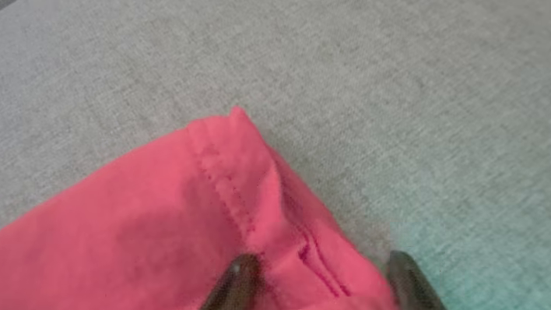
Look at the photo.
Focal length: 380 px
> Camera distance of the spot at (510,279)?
I'd estimate 8.4 centimetres.
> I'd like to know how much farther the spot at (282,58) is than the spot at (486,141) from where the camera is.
By about 3.9 centimetres.
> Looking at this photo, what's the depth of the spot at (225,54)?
It's 15.5 centimetres away.
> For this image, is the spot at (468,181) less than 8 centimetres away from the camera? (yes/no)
No.
